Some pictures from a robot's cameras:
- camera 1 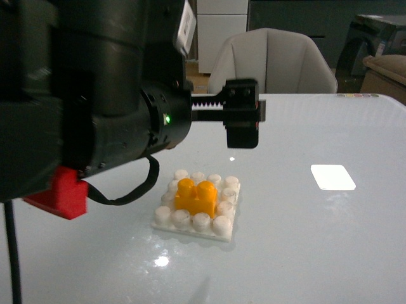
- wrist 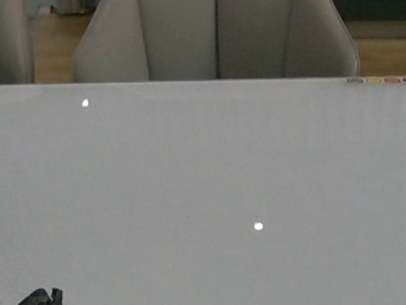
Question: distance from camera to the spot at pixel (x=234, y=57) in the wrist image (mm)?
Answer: 983 mm

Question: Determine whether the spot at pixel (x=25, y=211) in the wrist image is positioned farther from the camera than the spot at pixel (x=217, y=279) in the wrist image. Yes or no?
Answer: yes

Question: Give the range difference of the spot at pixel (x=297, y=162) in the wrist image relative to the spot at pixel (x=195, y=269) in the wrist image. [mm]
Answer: 157 mm

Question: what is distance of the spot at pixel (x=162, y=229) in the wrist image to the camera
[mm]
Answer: 563 mm

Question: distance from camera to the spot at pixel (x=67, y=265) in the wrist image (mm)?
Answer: 517 mm

